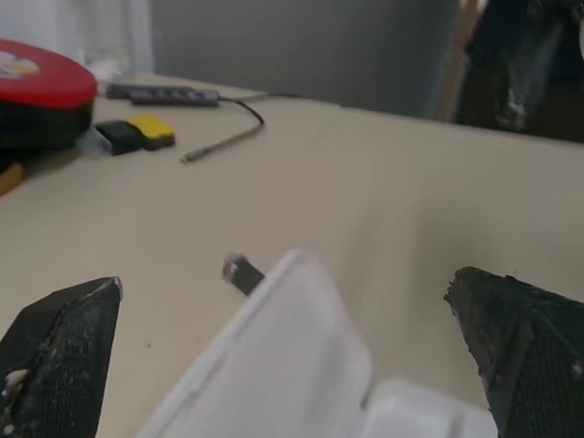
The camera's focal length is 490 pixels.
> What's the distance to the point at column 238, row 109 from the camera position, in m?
About 0.668 m.
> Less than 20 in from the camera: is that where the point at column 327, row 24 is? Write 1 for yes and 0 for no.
0
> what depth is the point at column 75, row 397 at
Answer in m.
About 0.071 m.
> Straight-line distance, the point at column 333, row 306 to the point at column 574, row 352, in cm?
About 18.7 cm.
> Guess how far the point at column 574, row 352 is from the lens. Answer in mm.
About 70 mm.
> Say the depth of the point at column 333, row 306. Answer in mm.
About 254 mm.
